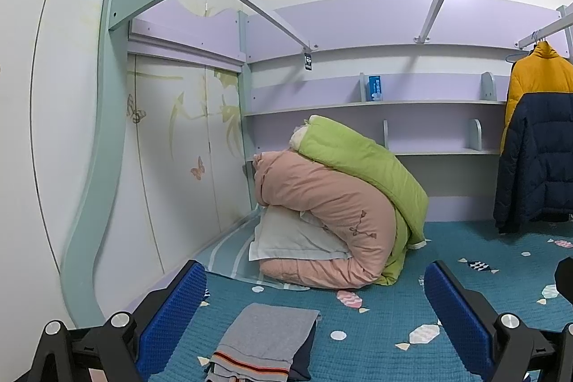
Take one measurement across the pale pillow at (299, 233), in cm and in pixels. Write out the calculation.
Actual span ≈ 16.7 cm
Endpoints: (299, 212), (299, 259)
Apparent span = 259 - 212 = 47 px
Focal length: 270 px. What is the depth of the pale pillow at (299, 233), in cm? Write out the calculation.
Depth = focal length * actual span / apparent span = 270 * 16.7 / 47 = 95.9 cm
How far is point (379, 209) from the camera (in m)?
0.863
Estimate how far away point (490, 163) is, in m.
1.175
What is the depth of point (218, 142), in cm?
121.7
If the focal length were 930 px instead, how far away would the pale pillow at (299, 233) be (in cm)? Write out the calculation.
Depth = focal length * actual span / apparent span = 930 * 16.7 / 47 = 330.4 cm
